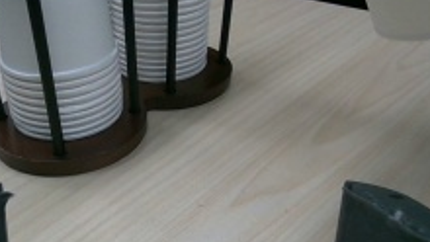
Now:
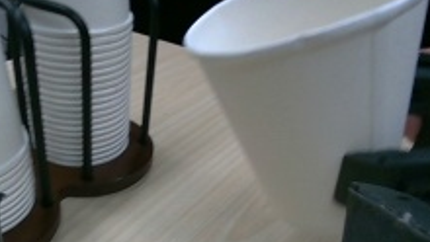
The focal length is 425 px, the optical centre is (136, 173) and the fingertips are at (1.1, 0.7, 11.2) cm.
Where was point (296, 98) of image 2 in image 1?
out of view
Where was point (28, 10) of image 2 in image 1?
out of view
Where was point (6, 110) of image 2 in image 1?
[103, 8]
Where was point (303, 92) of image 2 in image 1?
out of view
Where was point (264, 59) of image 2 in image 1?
out of view
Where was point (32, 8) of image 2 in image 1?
out of view
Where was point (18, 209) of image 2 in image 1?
[109, 112]
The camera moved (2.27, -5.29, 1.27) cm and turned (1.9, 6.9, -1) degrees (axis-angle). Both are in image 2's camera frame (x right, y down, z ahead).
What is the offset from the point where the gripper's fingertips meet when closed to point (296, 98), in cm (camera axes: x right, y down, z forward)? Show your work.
In image 1: out of view, so can't triangulate
Depth by eye ≈ 13.8 cm
Right of the camera = (x − centre x) × depth / focal length = (296 − 136) × 13.8 / 425 = 5.2 cm
Down from the camera = (y − centre y) × depth / focal length = (98 − 173) × 13.8 / 425 = -2.4 cm
Offset = (right, down, depth) − fingertips = (5.2, -2.4, 13.8) − (1.1, 0.7, 11.2) = (4.1, -3.1, 2.6) cm
Would closing now pinch that exact spot? no
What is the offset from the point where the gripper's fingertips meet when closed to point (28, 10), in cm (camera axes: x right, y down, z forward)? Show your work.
In image 1: out of view, so can't triangulate
Depth by eye ≈ 25.5 cm
Right of the camera = (x − centre x) × depth / focal length = (28 − 136) × 25.5 / 425 = -6.5 cm
Down from the camera = (y − centre y) × depth / focal length = (10 − 173) × 25.5 / 425 = -9.8 cm
Offset = (right, down, depth) − fingertips = (-6.5, -9.8, 25.5) − (1.1, 0.7, 11.2) = (-7.6, -10.5, 14.3) cm
Would closing now pinch that exact spot? no
